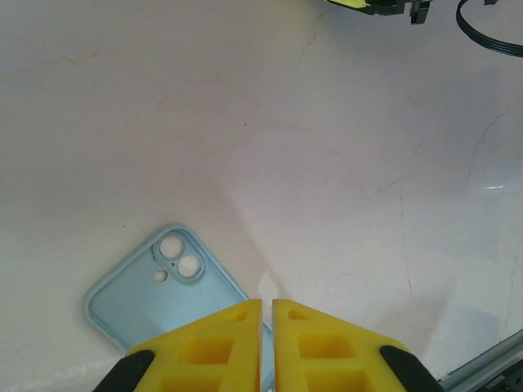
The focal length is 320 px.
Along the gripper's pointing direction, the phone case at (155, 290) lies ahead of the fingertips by eight centimetres.
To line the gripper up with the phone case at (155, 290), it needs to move seven centimetres left.
